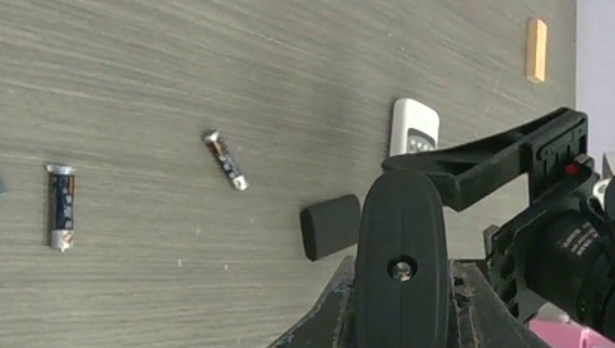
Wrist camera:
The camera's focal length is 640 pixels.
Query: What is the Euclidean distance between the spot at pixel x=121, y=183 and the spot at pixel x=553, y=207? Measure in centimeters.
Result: 24.2 centimeters.
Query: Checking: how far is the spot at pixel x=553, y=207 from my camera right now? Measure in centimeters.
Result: 34.9 centimeters.
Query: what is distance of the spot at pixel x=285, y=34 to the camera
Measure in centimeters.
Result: 47.5 centimeters.
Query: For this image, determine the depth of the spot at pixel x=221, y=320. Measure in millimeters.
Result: 423 millimeters.
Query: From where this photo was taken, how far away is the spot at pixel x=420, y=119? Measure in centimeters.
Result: 56.6 centimeters.
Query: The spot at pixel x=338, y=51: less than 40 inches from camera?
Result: Yes.
